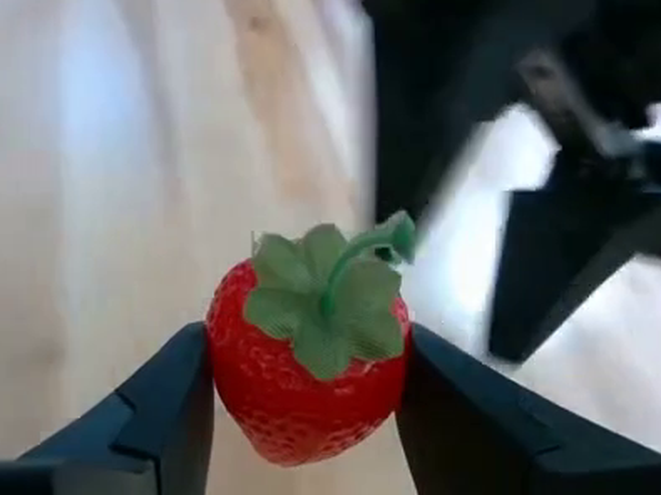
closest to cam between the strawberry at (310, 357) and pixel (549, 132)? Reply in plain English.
The nearer one is the strawberry at (310, 357).
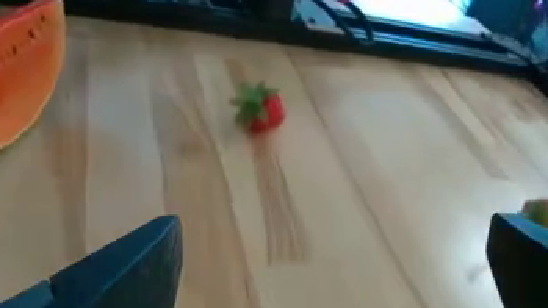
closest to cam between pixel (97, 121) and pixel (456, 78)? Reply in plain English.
The nearer one is pixel (97, 121).
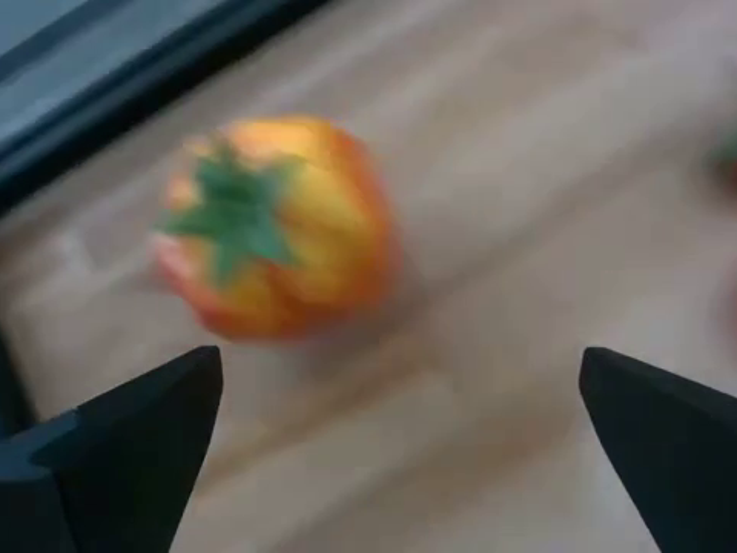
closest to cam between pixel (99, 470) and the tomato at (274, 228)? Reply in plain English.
The nearer one is pixel (99, 470).
